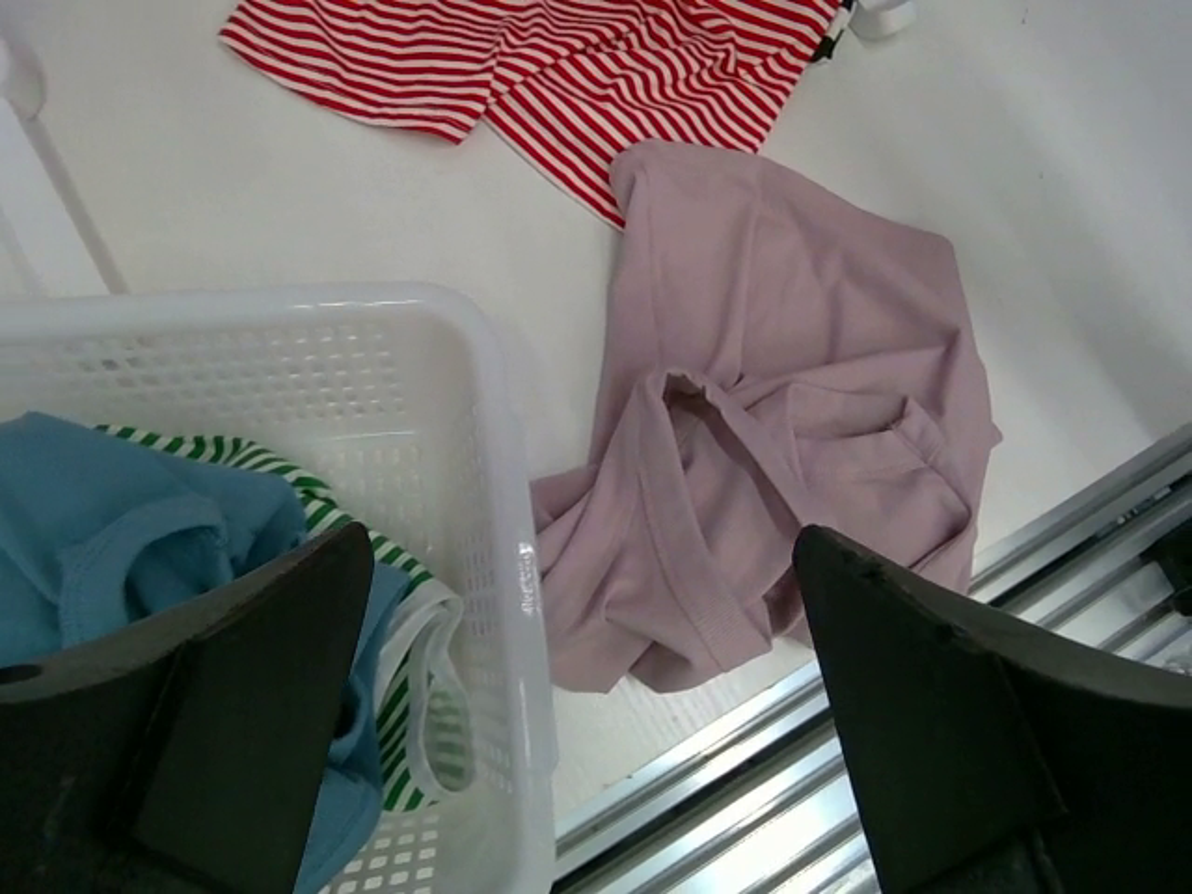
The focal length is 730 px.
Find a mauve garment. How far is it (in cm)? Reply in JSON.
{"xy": [792, 382], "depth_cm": 39.5}
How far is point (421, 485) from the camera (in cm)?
39.1
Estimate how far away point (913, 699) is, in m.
0.100
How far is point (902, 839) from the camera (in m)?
0.104
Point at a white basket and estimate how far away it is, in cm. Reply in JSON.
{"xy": [369, 382], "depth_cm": 35.6}
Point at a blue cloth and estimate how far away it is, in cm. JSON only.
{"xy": [118, 529], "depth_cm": 25.8}
